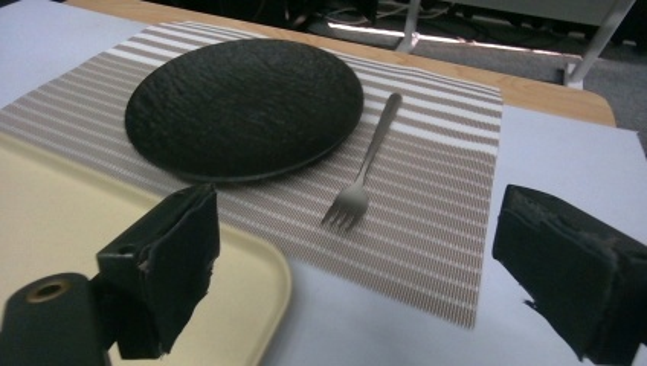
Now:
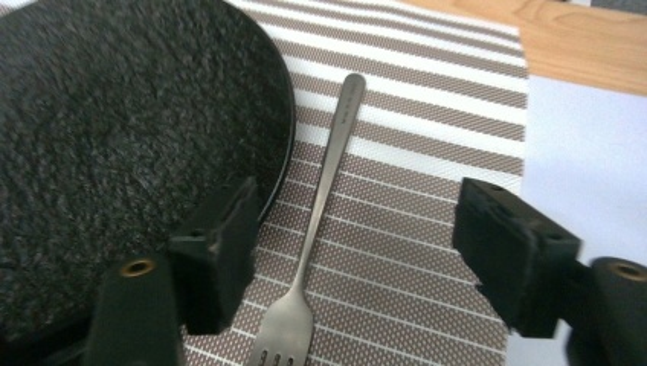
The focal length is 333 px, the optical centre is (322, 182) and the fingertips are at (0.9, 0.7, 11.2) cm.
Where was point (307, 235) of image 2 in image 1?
[365, 162]
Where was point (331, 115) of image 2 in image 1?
[381, 111]
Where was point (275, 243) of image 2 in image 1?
[344, 163]
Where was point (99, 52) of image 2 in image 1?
[251, 69]
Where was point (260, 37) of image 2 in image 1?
[343, 66]
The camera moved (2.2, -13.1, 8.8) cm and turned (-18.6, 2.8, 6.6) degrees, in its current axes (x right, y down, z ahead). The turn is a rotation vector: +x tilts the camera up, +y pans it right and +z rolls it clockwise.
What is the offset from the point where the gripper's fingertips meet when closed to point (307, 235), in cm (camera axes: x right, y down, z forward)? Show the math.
In image 1: (365, 162)
Lens distortion: small
With the camera's turn undone = (365, 162) rotated by (18.6, -2.8, -6.6) degrees = (342, 43)
Shift in y = 43 - 235 = -192 px
Pixels from centre = 43 - 182 = -139 px
Depth = (focal length * move down - pixels from centre * move ahead) / shift = (333 * (-13.1) - (-139) * 8.8) / (-192) = (-4362.3 - (-1223.2)) / (-192) = -3139.1 / (-192) = 16.3 cm
Right of the camera = (x - centre x) * depth / focal length = (307 - 322) * 16.3 / 333 = -0.7 cm
Down from the camera = (y - centre y) * depth / focal length = (235 - 182) * 16.3 / 333 = 2.6 cm
Offset = (right, down, depth) - fingertips = (-0.7, 2.6, 16.3) - (0.9, 0.7, 11.2) = (-1.6, 1.9, 5.1) cm
Between the fingers? no
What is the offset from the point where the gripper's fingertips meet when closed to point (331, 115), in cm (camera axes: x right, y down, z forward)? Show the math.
In image 1: (381, 111)
Lens distortion: small
With the camera's turn undone = (381, 111) rotated by (18.6, -2.8, -6.6) degrees = (355, -21)
Shift in y = -21 - 115 = -136 px
Pixels from centre = -21 - 182 = -203 px
Depth = (focal length * move down - pixels from centre * move ahead) / shift = (333 * (-13.1) - (-203) * 8.8) / (-136) = (-4362.3 - (-1786.4)) / (-136) = -2575.9 / (-136) = 18.9 cm
Right of the camera = (x - centre x) * depth / focal length = (331 - 322) * 18.9 / 333 = 0.5 cm
Down from the camera = (y - centre y) * depth / focal length = (115 - 182) * 18.9 / 333 = -3.8 cm
Offset = (right, down, depth) - fingertips = (0.5, -3.8, 18.9) - (0.9, 0.7, 11.2) = (-0.4, -4.5, 7.7) cm
Between the fingers? no
